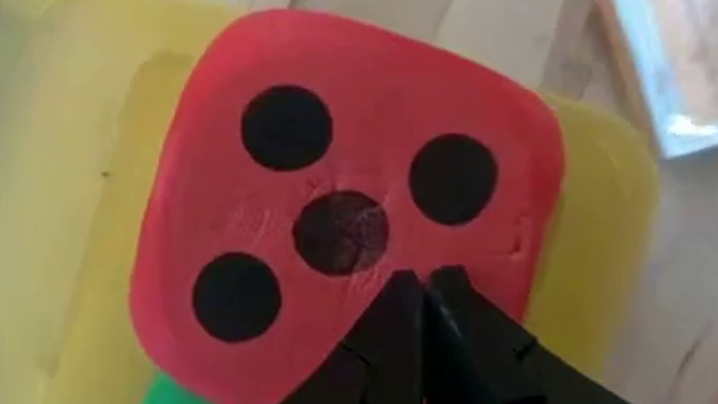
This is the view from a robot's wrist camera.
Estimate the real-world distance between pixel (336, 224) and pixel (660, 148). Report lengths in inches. 4.6 inches.
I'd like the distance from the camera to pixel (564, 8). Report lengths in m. 0.199 metres.
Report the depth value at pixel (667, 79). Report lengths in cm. 17.5 centimetres.
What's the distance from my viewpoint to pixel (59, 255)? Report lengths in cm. 23.2 centimetres.
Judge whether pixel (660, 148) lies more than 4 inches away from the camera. Yep.
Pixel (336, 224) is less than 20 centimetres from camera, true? Yep.
